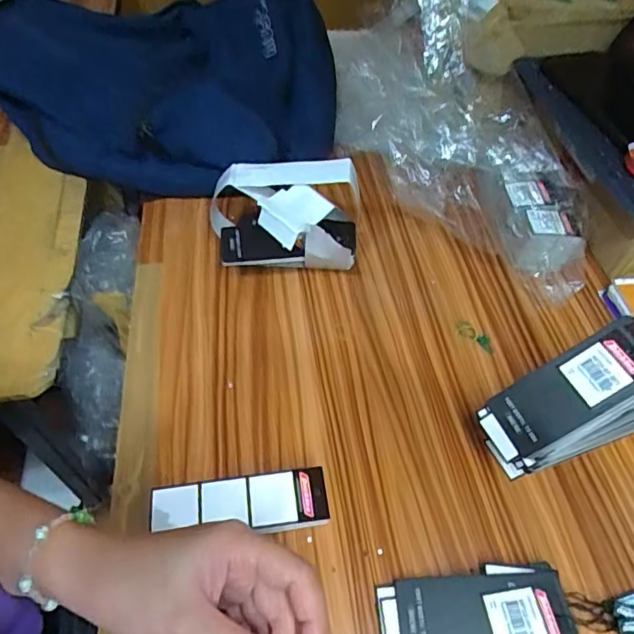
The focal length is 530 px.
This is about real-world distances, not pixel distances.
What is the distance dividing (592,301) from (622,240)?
0.215 ft

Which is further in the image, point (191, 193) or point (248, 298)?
point (191, 193)

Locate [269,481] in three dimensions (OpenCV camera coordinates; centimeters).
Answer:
(-3.4, 11.6, 37.6)

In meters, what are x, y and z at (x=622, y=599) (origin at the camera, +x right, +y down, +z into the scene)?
(0.207, 0.191, 0.357)

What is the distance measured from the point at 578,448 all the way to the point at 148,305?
38.5 centimetres

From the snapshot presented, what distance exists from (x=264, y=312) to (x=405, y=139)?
0.219 m

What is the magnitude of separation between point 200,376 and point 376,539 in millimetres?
194

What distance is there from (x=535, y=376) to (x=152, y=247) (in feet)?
1.270

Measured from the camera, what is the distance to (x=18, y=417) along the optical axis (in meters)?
0.590

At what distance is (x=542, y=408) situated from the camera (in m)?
0.378

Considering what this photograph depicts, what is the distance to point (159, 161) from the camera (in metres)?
0.567

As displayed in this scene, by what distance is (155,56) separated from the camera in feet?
2.153

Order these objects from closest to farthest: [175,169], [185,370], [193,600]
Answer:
[193,600] < [185,370] < [175,169]

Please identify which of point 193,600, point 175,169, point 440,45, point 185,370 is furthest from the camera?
point 175,169

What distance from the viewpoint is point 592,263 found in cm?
52.8

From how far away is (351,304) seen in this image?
0.509 m

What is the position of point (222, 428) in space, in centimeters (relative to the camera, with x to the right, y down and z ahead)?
(-7.7, 9.1, 43.2)

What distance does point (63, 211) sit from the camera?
55.9 cm

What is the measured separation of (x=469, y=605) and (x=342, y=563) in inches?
3.41

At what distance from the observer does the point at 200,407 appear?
0.439 m

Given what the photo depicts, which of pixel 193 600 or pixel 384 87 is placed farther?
pixel 384 87

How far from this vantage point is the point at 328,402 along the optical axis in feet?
1.473

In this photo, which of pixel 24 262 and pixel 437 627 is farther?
pixel 24 262
